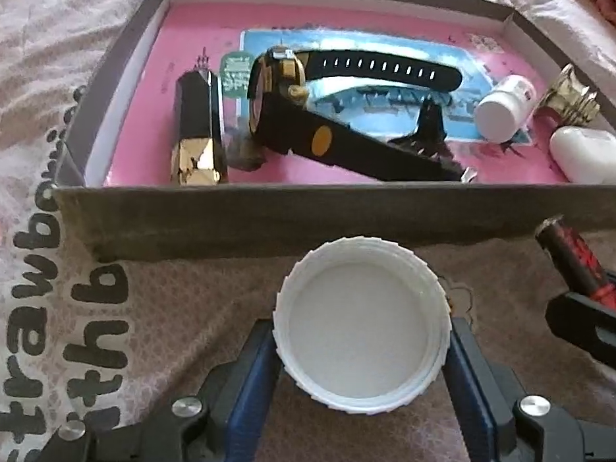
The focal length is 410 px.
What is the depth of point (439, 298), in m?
0.11
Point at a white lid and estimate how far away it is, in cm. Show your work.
Pixel: (360, 312)
Edge pixels: (273, 316), (449, 334)
Size in pixels = sqrt((449 - 273)^2 + (334 - 316)^2) = 177 px
Physical size ≈ 4.9 cm
Depth = focal length * physical size / size in pixels = 410 * 4.9 / 177 = 11.4 cm
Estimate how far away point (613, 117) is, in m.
0.23
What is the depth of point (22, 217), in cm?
12.6
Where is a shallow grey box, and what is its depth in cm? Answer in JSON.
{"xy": [130, 223], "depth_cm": 12.0}
